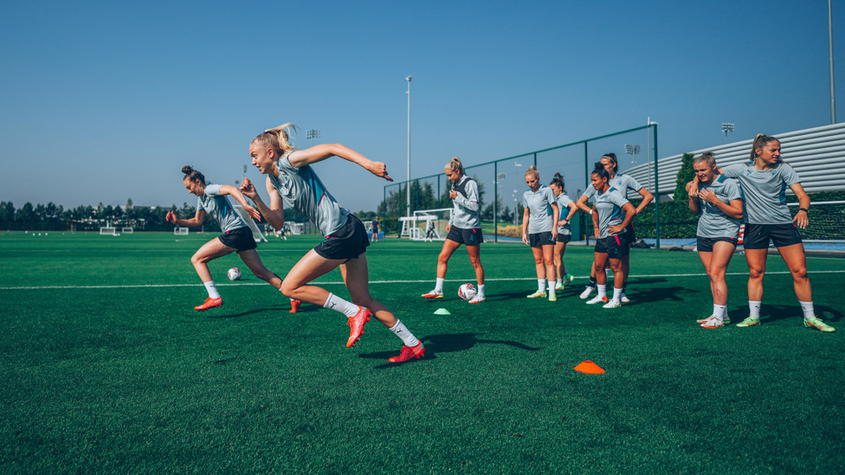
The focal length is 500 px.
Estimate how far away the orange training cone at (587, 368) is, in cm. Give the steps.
Edge pixels: (573, 368), (603, 369)
Actual size ≈ 22.5 cm
Apparent size = √((603 − 573)² + (369 − 368)²) = 30 px
Depth = focal length × actual size ÷ apparent size = 500 × 22.5 ÷ 30 = 375.0 cm
